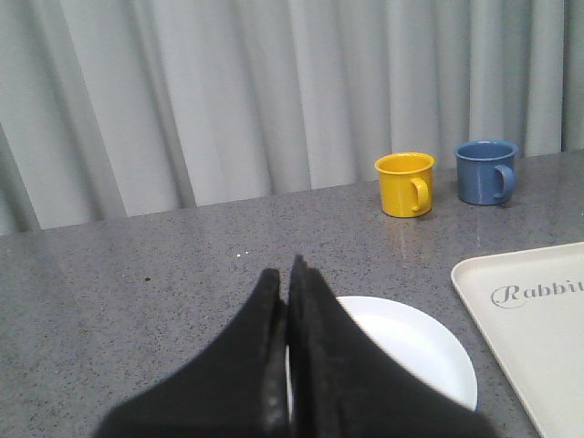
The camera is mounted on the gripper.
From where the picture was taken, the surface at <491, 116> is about 695 mm away.
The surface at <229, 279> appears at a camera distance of 526 mm.
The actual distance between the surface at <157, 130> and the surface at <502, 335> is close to 554 mm.
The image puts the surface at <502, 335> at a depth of 375 mm.
